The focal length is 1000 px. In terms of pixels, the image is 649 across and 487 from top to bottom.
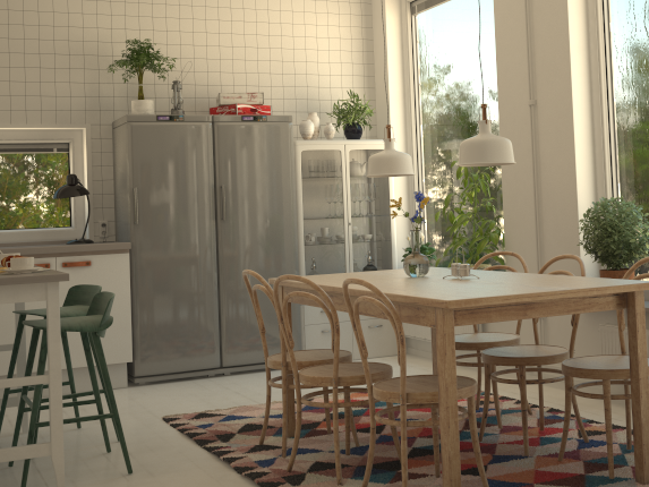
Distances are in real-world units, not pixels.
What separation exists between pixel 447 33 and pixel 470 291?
3876 millimetres

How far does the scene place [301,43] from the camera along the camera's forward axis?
7.61 meters

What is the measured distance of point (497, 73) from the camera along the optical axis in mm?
6171

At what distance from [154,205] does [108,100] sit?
3.06 ft

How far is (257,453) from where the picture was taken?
4.50 meters

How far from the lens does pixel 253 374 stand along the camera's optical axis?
693 cm

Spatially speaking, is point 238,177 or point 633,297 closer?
point 633,297

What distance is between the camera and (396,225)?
765 cm

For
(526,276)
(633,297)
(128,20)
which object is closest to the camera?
(633,297)

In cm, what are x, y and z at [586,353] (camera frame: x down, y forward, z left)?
(61, 550, -144)

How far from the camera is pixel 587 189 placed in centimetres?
552

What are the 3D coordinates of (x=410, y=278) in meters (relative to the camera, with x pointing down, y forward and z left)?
(0.15, 4.48, -0.38)

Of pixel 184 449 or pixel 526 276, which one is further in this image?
pixel 184 449

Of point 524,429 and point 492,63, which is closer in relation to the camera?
point 524,429

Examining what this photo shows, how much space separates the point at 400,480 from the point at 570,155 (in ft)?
7.73

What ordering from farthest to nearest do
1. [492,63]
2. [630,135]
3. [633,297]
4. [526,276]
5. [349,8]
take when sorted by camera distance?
[349,8] → [492,63] → [630,135] → [526,276] → [633,297]

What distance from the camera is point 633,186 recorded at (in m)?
5.30

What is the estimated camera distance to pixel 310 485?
156 inches

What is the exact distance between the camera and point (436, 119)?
7.30 meters

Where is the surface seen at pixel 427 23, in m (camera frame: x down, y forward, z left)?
(-1.64, 7.35, -0.76)

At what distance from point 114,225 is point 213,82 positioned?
4.11 ft

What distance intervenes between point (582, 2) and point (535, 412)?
2283 mm

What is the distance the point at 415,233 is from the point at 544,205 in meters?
1.57
